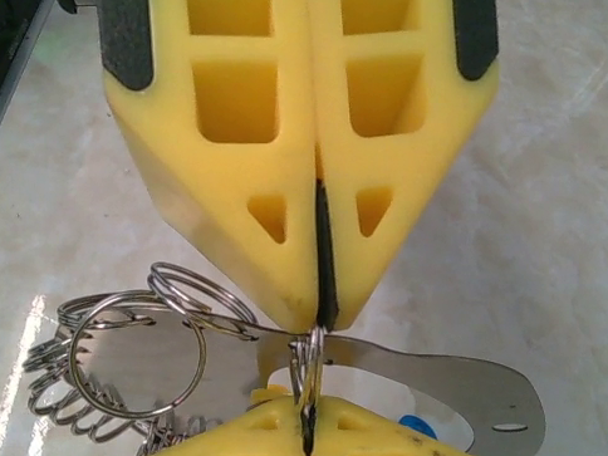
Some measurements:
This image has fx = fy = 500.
Which one is farther, camera-wise: pixel (588,96) or pixel (417,413)?
Pixel (588,96) is further away.
Which one is farther, camera-wise: pixel (511,366) or pixel (603,235)?
Pixel (603,235) is further away.
Which one is farther, camera-wise: pixel (559,54) or pixel (572,395)?
Pixel (559,54) is further away.
What distance separates pixel (11,20) from the camera (mm)?
Roughly 376 millimetres.
I want to know how far pixel (559,54) is from pixel (603,235). Answer in mm.
It comes to 220 millimetres.
Between pixel (572,395) and pixel (588,96), how far is it (mm)?
That's roughly 299 millimetres.
Find the distance between pixel (417,413) and pixel (11,20). Answer in mm.
~399 millimetres
